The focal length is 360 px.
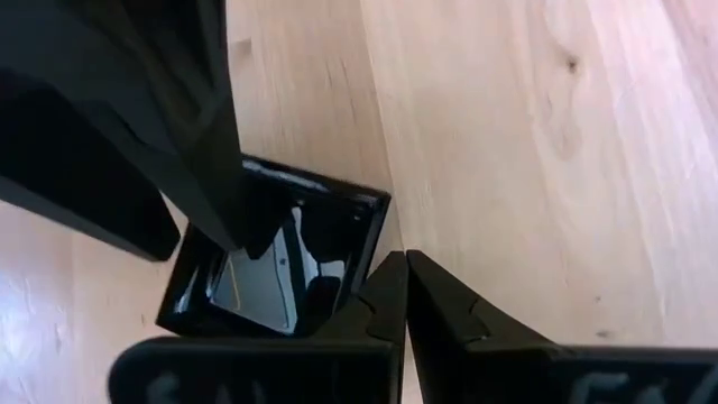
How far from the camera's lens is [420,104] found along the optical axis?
12.6cm

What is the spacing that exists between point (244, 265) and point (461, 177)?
3.10 inches

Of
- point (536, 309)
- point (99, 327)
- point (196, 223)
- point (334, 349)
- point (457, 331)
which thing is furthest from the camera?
point (99, 327)

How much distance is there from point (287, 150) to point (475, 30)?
7.9 centimetres

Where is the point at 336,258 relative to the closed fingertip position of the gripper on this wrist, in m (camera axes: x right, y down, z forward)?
(-0.019, -0.002, 0.009)

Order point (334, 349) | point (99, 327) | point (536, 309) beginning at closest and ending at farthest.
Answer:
point (334, 349) → point (536, 309) → point (99, 327)

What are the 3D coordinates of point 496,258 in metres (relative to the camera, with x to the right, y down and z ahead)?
(0.042, 0.017, 0.114)

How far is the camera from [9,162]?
7.4 cm

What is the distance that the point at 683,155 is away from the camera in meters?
0.106

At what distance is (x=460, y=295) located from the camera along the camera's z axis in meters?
0.073

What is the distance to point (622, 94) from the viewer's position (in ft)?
0.368

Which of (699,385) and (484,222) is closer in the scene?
(699,385)

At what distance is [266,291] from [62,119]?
0.072 metres

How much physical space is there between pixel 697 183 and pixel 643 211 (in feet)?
0.054

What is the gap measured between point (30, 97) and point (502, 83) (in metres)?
0.128

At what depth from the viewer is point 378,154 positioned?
5.02 inches

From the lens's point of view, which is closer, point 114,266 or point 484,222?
point 484,222

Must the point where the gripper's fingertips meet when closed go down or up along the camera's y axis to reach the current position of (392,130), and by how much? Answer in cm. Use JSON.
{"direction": "up", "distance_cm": 4.5}

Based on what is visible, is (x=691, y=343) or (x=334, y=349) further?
(x=691, y=343)

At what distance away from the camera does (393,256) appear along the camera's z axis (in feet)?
0.327

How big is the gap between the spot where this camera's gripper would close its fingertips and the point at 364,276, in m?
0.012

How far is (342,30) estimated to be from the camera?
0.449 feet

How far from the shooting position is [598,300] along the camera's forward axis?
107mm

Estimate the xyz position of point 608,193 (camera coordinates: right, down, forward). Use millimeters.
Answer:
(75, -4, 109)

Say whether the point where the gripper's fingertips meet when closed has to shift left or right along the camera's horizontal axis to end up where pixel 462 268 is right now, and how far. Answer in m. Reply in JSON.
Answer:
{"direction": "right", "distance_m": 0.022}

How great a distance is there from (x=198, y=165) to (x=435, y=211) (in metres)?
0.075

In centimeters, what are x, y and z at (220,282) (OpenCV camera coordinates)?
(-4.9, 2.6, 12.5)
